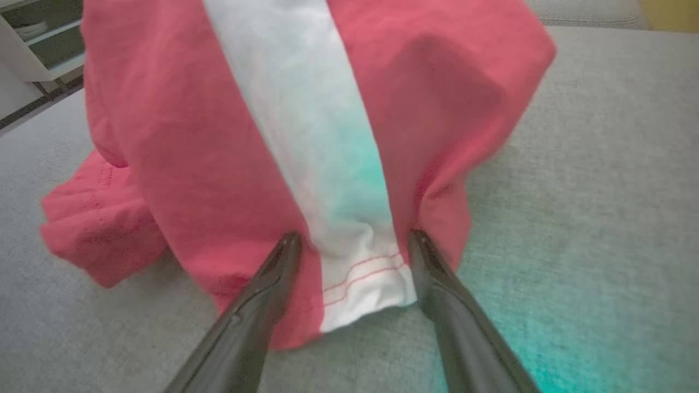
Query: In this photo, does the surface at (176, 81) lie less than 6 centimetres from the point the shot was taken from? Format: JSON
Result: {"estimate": false}
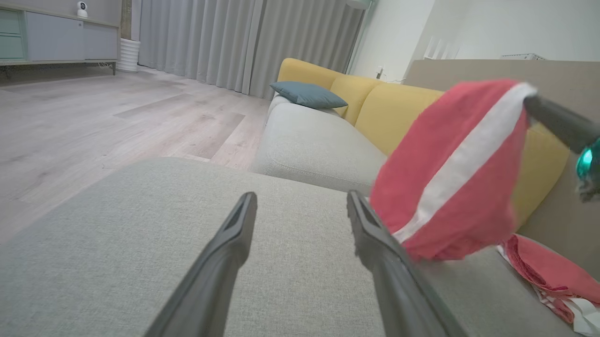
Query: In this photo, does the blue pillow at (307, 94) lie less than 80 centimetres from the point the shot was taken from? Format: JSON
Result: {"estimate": false}
